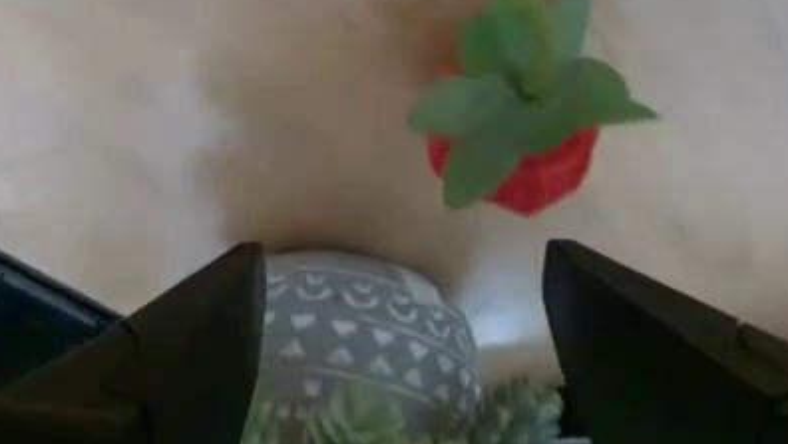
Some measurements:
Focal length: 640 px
tool-frame planar gripper move to the green spiky plant near (534, 92) (cm; count right and up as positive)	2, 3
approach-axis distance from the gripper tips to the green spiky plant near (534, 92) (cm)	1
